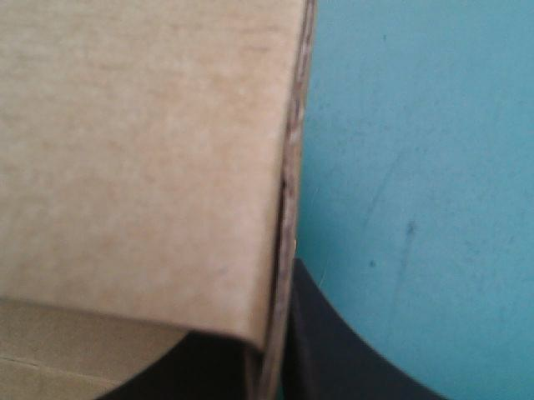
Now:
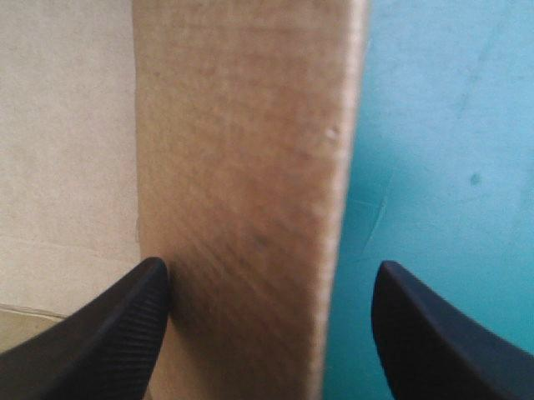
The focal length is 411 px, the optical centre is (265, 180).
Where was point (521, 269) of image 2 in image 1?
[400, 322]
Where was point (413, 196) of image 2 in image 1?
[340, 273]
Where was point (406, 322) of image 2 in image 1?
on the gripper
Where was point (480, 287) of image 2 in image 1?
[377, 332]
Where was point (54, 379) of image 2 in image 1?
on the gripper
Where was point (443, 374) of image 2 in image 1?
on the gripper
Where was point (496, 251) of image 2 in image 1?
[385, 309]
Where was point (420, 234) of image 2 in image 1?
[344, 296]
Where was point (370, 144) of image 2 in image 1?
[317, 242]
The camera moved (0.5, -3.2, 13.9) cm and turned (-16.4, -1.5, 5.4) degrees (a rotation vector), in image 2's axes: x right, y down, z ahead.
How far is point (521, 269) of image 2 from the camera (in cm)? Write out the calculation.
Same point in image 1: (400, 322)
Lens distortion: small
Without the rotation = (400, 322) rotated by (16.4, 1.5, -5.4) degrees = (412, 187)
Disparity in x = 412 - 521 = -109 px
Pixels from centre = 412 - 265 = 147 px
Depth = (focal length · move right - pixels from centre · move ahead) / disparity = (411 · 0.5 - 147 · 13.9) / (-109) = (205.5 - 2043.3) / (-109) = -1837.8 / (-109) = 16.9 cm
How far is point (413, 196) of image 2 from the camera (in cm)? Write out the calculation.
Same point in image 1: (340, 273)
Lens distortion: small
Without the rotation = (340, 273) rotated by (16.4, 1.5, -5.4) degrees = (352, 146)
Disparity in x = 352 - 413 = -61 px
Pixels from centre = 352 - 265 = 87 px
Depth = (focal length · move right - pixels from centre · move ahead) / disparity = (411 · 0.5 - 87 · 13.9) / (-61) = (205.5 - 1209.3) / (-61) = -1003.8 / (-61) = 16.5 cm
